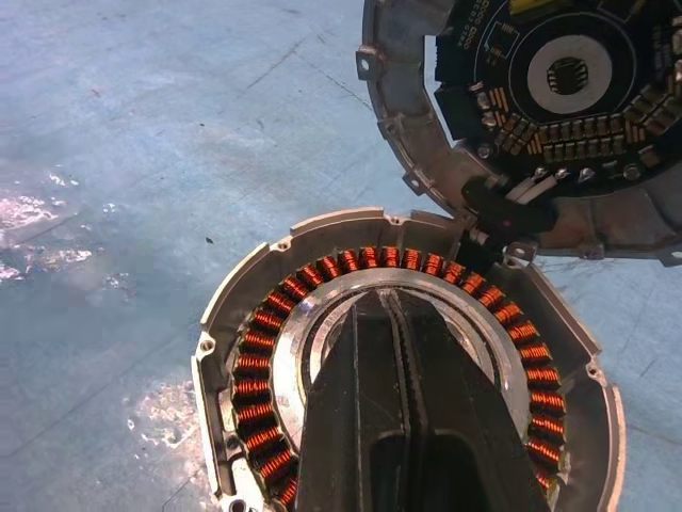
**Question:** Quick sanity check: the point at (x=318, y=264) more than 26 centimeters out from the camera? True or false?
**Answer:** False.

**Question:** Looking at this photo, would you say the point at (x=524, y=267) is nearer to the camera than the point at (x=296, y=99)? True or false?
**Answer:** True.

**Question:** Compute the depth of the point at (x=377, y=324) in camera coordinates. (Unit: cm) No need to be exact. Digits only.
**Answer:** 8

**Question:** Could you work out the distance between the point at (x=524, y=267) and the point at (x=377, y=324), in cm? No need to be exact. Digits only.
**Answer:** 6

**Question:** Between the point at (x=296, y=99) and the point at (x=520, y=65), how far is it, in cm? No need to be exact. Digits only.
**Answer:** 15

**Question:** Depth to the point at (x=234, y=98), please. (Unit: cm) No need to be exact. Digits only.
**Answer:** 22

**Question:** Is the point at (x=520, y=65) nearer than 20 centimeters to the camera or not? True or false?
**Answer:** True.

